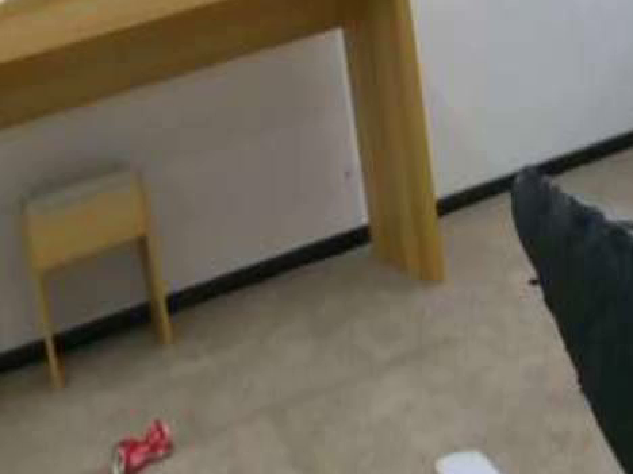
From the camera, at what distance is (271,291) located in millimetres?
2066

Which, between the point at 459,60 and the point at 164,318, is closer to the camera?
the point at 164,318

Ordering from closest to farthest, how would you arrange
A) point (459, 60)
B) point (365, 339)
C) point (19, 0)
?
point (19, 0)
point (365, 339)
point (459, 60)

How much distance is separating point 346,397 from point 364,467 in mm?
221

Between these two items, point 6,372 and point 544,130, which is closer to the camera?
point 6,372

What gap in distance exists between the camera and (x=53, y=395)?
66.87 inches

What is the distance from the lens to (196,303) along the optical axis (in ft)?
6.869

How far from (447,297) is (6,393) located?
123.1 centimetres

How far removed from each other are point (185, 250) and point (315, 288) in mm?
428

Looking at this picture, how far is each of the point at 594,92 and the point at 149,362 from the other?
5.726ft

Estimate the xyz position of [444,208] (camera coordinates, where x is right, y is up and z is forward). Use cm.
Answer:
(42.2, 7.5, 237.3)

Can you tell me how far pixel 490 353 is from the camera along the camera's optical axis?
1.496 m

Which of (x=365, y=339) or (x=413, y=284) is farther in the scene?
(x=413, y=284)

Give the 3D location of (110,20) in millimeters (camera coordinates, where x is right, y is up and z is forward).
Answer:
(-504, 398, 1538)

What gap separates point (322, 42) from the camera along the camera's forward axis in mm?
2182

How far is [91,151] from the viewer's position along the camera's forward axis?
1948 mm

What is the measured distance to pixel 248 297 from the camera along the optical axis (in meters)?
2.058

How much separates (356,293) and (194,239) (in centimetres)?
54.4

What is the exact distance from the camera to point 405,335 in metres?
1.645

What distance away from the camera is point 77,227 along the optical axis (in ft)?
5.616

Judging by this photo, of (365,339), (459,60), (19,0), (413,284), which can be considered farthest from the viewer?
(459,60)

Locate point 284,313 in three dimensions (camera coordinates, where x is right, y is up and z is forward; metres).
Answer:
(-0.098, -0.164, 1.898)

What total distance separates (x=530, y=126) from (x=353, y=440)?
1.471 meters
